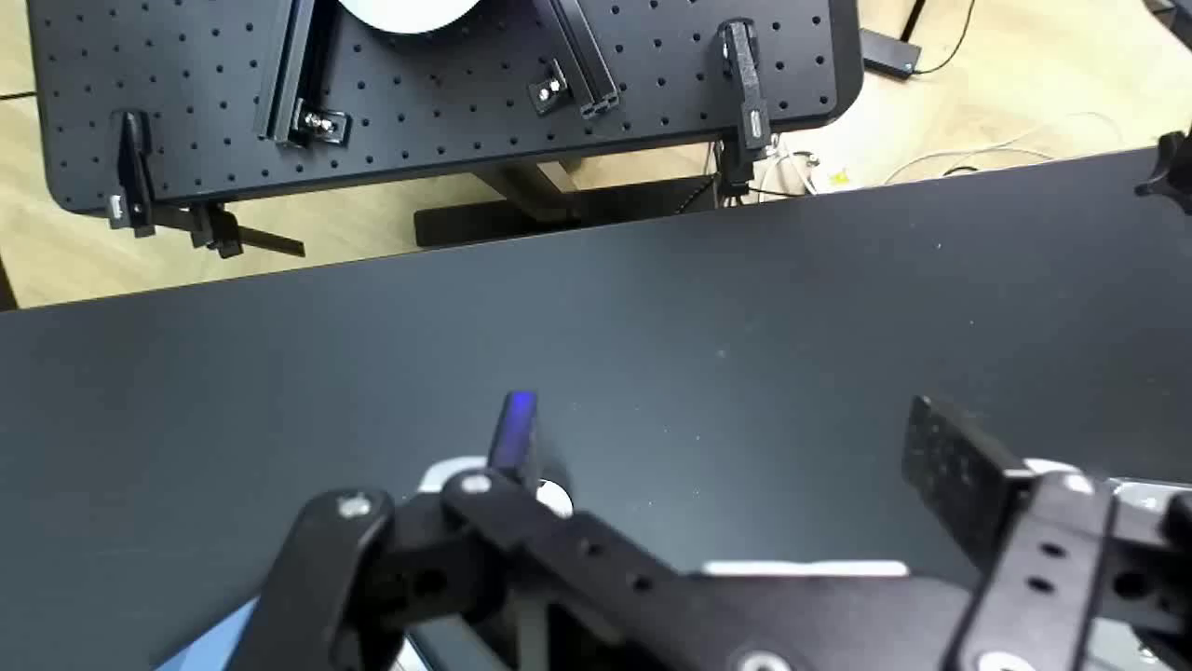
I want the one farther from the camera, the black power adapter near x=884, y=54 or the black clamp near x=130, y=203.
the black power adapter
